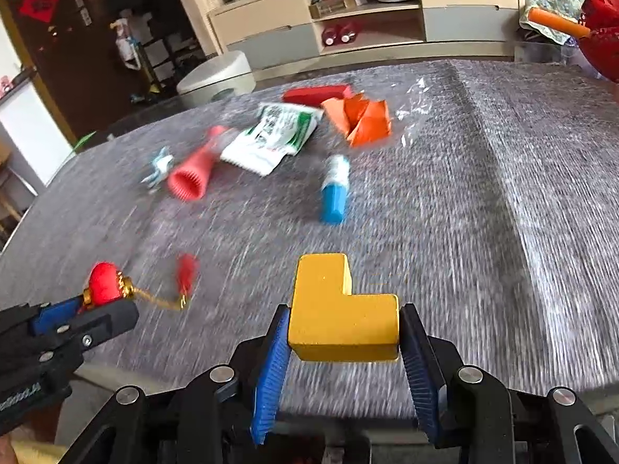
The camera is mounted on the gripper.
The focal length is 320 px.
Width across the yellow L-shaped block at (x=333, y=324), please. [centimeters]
4 centimeters
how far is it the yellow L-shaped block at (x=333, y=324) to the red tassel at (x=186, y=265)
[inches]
7 inches
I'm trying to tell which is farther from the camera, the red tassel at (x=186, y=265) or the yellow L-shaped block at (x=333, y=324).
the red tassel
